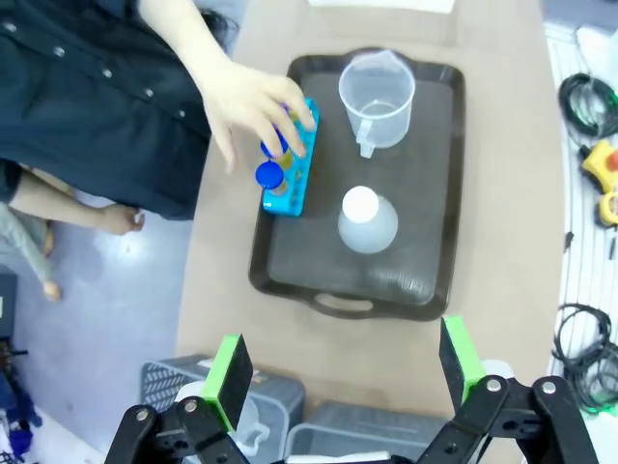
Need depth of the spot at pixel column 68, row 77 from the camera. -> roughly 0.401 m
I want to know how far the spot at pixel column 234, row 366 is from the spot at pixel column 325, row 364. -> roughly 0.401 m
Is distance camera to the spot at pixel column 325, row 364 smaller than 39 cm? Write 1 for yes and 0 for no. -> 0
